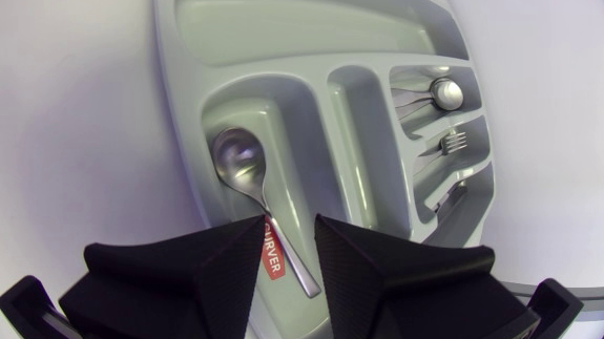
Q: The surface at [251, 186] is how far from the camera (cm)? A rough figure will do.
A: 13
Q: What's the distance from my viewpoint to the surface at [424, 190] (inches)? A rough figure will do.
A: 9
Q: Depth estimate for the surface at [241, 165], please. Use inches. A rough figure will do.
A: 5
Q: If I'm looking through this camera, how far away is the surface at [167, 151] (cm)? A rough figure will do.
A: 11
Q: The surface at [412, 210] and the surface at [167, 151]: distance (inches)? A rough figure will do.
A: 6
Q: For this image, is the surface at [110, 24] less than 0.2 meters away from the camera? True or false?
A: true
